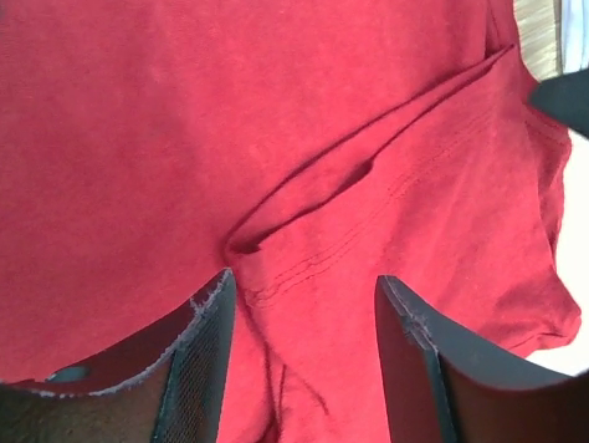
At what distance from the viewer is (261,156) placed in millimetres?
190

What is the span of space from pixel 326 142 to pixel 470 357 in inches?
5.42

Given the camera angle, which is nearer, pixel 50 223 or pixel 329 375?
pixel 50 223

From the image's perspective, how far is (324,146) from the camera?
8.06 inches

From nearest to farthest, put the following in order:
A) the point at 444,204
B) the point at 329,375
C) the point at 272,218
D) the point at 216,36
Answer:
the point at 216,36, the point at 272,218, the point at 329,375, the point at 444,204

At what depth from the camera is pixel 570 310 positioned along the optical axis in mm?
295

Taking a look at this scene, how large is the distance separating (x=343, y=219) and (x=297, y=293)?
0.121 ft

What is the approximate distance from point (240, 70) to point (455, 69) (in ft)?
0.37

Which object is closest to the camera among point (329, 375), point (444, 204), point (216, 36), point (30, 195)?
point (30, 195)

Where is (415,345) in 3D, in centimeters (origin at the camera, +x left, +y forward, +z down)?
(-2.3, 9.1, 2.3)

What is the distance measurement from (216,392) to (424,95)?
0.548ft

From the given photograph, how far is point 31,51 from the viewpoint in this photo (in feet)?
0.48

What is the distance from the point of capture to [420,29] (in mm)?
221

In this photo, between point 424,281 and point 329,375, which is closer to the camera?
point 329,375

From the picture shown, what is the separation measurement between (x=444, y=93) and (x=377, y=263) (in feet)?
0.28

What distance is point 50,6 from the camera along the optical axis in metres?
0.15

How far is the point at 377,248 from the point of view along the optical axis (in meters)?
0.22

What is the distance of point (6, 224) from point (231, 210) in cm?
7.3

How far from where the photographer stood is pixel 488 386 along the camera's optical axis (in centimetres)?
6.0

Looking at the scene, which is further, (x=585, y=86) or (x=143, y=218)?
(x=585, y=86)

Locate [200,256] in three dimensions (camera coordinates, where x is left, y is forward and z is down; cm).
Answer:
(3.5, 18.3, 1.3)

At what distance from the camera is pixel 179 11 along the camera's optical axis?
16.6 centimetres

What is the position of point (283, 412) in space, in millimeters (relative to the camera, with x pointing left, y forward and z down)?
(4, 206, 81)
